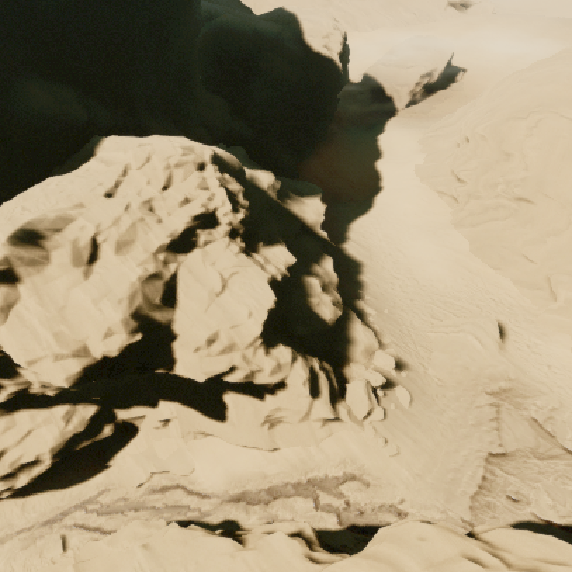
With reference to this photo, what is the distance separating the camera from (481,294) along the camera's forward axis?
28.8 metres

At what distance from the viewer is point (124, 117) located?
25.7 metres

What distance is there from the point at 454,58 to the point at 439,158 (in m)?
28.6

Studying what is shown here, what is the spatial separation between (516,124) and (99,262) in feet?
84.7

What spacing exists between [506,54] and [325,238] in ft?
143

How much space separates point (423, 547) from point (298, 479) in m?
11.0

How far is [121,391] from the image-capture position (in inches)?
763

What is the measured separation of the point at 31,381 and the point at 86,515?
20.9 ft

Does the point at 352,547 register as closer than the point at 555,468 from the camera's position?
Yes

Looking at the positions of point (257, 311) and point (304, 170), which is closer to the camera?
point (257, 311)

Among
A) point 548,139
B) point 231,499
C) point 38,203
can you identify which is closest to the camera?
point 38,203

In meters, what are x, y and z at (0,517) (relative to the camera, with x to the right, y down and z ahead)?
(-11.44, 9.16, 17.97)

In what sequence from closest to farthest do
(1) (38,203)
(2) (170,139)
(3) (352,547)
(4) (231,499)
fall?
(1) (38,203)
(3) (352,547)
(4) (231,499)
(2) (170,139)

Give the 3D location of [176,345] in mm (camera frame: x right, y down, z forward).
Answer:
(-3897, 2001, 15752)

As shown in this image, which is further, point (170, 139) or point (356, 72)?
point (356, 72)

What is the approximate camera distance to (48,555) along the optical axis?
17.4 m

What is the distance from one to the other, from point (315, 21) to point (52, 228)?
35.3m

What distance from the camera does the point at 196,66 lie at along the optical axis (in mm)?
32182

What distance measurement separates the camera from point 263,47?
3866cm

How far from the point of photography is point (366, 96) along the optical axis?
53.2 metres

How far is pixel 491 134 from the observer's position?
29496mm

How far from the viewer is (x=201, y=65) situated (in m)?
37.7

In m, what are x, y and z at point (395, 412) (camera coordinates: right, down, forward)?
(4.65, 5.37, 21.11)
